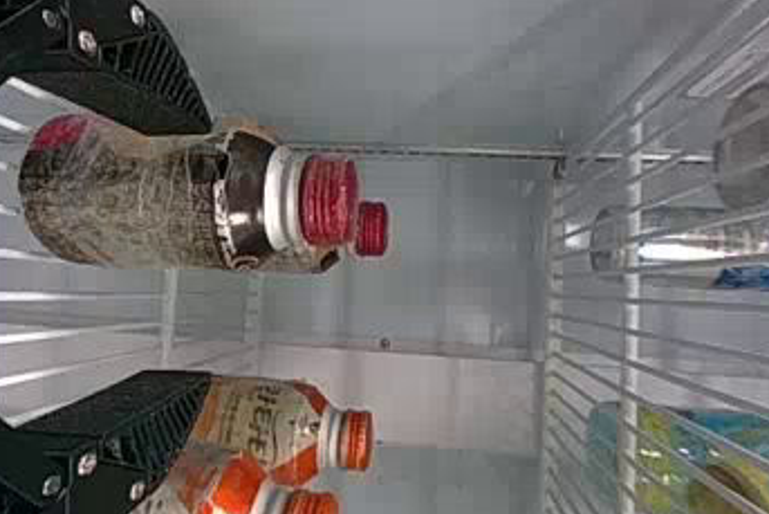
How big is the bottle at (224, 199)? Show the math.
True size ~ 12.7 cm
Edge pixels: (18, 185), (354, 208)
Size in the image = sqrt((354 - 18)**2 + (208 - 185)**2) = 337 px
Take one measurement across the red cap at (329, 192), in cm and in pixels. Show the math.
True size ~ 3.6 cm
Edge pixels: (329, 155), (329, 245)
Size in the image = 245 - 155 = 90 px
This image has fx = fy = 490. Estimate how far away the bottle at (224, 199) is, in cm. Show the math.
Depth = focal length * true size / size in the image = 490 * 12.7 / 337 = 18.5 cm
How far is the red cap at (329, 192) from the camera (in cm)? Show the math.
Depth = focal length * true size / size in the image = 490 * 3.6 / 90 = 19.6 cm
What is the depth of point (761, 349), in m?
0.45
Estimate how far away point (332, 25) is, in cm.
24.7
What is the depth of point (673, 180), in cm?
41.9
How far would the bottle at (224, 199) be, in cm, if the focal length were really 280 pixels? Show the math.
Depth = focal length * true size / size in the image = 280 * 12.7 / 337 = 10.6 cm
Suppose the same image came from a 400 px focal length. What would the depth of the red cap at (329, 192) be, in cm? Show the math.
Depth = focal length * true size / size in the image = 400 * 3.6 / 90 = 16.0 cm
